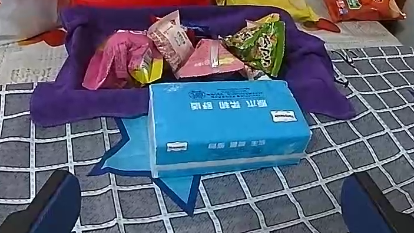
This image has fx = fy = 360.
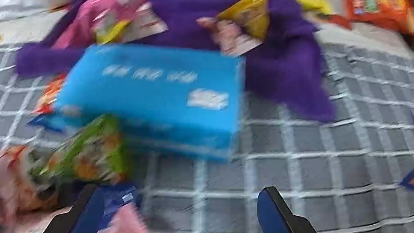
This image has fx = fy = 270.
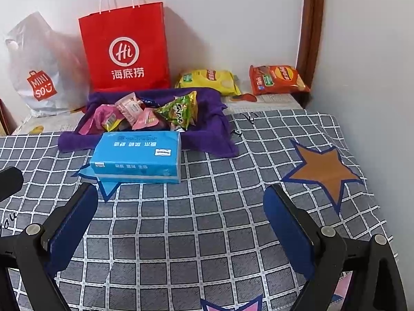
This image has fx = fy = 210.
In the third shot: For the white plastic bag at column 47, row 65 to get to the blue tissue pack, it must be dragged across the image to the right.
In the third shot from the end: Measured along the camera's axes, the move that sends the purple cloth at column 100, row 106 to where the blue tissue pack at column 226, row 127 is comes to 13.9 cm right, 1.4 cm down and 5.1 cm back.
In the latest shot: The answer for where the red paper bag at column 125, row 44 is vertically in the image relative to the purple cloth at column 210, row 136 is up.
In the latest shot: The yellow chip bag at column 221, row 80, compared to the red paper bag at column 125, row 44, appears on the right side in the image.
